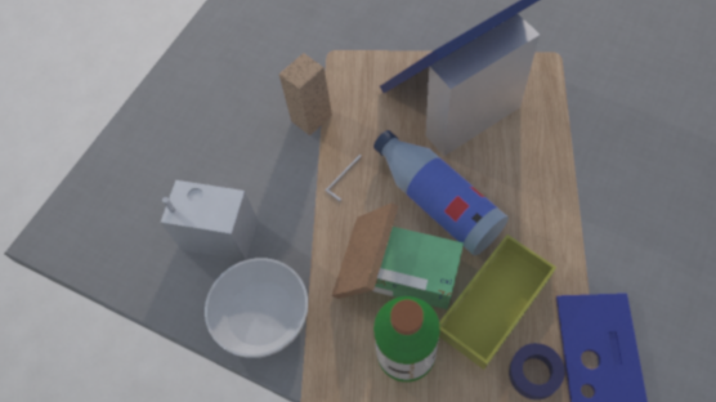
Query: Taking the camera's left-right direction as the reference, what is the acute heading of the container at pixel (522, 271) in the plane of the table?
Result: 51 degrees.
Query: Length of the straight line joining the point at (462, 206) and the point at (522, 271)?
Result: 105 mm.
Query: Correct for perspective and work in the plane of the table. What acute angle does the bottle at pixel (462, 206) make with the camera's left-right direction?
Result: 47 degrees.
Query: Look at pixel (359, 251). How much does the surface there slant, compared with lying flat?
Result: 54 degrees.
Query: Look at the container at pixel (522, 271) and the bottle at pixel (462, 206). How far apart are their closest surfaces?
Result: 11 mm.
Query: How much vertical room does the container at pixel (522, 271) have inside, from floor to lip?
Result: 25 mm.
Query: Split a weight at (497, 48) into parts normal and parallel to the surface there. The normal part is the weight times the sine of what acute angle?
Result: 90 degrees.
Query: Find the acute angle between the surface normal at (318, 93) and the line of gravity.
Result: 90 degrees.
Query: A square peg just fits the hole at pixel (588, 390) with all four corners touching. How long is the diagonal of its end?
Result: 15 mm.
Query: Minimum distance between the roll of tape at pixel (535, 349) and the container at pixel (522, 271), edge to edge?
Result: 17 mm.
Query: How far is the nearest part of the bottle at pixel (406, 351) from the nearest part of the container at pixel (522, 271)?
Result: 6 mm.
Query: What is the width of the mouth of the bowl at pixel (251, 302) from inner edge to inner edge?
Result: 106 mm.
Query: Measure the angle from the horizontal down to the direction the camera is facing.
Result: 63 degrees.
